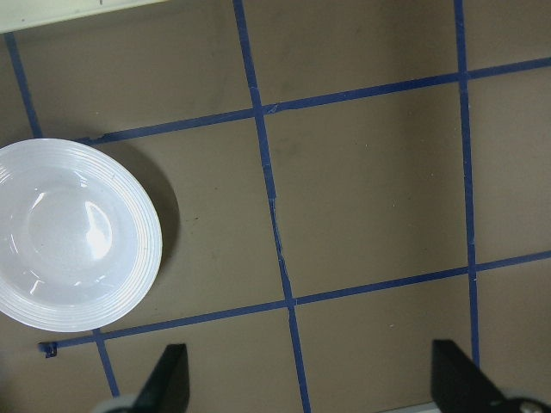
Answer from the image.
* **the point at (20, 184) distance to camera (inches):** 17.1
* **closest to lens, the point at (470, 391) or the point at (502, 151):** point at (470, 391)
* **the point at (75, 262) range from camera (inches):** 18.6
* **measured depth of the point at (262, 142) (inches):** 18.2
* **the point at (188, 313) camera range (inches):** 19.9
